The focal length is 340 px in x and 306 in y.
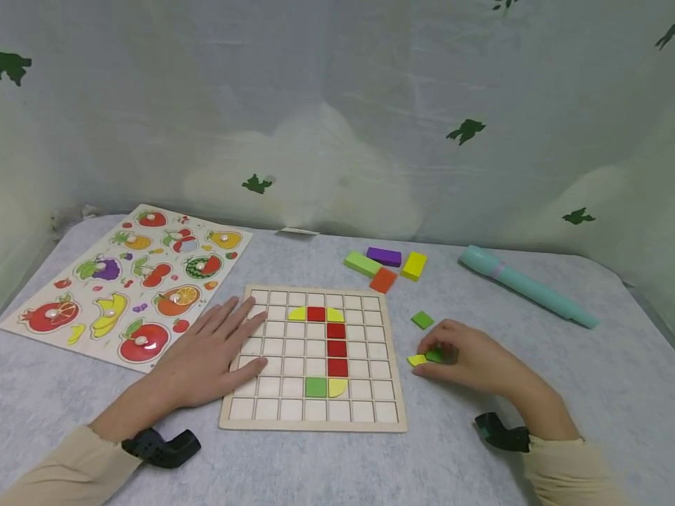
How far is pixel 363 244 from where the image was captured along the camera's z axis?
63.3 centimetres

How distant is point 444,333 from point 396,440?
15.6 cm

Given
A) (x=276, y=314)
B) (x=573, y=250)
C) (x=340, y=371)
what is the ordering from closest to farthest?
(x=340, y=371) → (x=276, y=314) → (x=573, y=250)

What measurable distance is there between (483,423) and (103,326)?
0.498 meters

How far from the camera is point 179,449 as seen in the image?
0.333 metres

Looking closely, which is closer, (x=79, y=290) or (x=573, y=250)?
(x=79, y=290)

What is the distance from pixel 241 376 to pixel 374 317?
21.5 centimetres

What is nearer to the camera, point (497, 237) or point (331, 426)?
point (331, 426)

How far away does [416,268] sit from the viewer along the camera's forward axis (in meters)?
0.601

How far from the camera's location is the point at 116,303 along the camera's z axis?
46.1cm

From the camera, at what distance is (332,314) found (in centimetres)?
50.7

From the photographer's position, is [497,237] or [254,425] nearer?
[254,425]

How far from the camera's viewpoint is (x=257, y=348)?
1.488 ft

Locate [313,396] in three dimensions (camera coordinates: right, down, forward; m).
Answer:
(-0.030, 0.198, 0.418)

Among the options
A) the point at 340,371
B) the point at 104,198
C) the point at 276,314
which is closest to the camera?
the point at 340,371

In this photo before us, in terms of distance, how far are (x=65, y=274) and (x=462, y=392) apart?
0.595 meters

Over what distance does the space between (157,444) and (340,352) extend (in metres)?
0.236

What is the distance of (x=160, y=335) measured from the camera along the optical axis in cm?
43.8

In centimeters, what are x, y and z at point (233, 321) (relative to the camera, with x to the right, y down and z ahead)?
(-14.5, 10.6, 46.3)

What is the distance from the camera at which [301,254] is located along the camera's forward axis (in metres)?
0.593

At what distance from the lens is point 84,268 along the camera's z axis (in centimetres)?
49.3

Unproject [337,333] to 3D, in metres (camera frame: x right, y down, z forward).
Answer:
(-0.001, 0.128, 0.485)

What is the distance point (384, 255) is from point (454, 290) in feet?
0.443
